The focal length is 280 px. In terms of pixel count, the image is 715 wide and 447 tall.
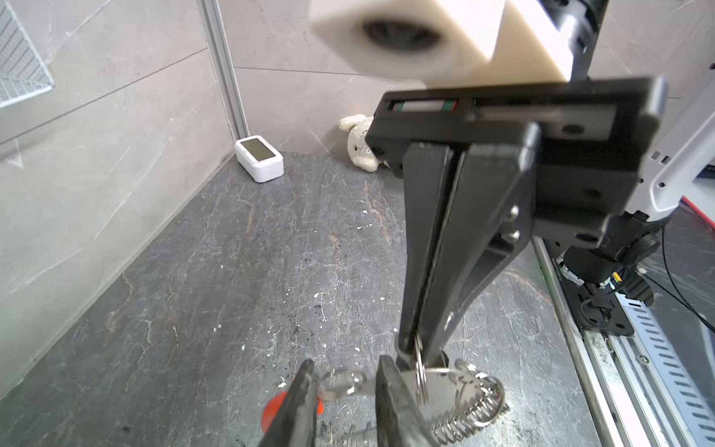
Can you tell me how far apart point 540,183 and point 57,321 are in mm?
602

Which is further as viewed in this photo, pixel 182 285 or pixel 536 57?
pixel 182 285

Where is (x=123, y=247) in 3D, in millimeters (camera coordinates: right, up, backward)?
(-418, -39, -477)

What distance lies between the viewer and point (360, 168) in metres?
0.689

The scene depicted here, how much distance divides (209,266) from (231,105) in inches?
17.28

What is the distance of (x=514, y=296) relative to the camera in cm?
45.2

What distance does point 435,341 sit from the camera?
0.107 meters

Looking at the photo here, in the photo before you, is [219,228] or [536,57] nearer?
[536,57]

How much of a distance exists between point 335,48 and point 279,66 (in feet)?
2.279

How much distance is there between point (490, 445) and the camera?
31.8 cm

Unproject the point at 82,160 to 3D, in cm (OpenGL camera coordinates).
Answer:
(-41.7, 8.9, -39.9)

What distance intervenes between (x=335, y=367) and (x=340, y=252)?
0.186 meters

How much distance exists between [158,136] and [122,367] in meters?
0.383

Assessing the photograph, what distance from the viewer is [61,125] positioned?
36.8 cm

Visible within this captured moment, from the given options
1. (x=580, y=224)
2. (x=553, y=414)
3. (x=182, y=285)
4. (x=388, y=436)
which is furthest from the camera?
(x=182, y=285)

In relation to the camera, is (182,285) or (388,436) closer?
(388,436)

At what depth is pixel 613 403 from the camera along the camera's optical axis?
0.353 m

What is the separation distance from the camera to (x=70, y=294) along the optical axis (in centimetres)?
40.5

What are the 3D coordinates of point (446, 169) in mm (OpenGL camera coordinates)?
(34, 20, -107)

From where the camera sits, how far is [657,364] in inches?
15.15

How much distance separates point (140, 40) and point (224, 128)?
25.9 centimetres

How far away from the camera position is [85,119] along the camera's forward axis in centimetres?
39.6

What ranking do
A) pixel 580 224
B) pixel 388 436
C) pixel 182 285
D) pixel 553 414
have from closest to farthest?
pixel 388 436, pixel 580 224, pixel 553 414, pixel 182 285
